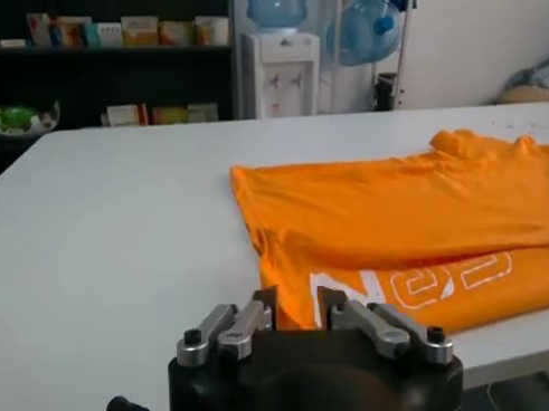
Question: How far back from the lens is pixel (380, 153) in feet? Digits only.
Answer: 1.9

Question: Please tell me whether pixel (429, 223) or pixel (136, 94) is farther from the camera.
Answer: pixel (136, 94)

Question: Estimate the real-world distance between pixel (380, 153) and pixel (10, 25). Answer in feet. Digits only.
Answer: 6.0

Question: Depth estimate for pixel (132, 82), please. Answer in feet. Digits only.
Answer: 5.9

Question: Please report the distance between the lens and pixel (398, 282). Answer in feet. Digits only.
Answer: 1.0

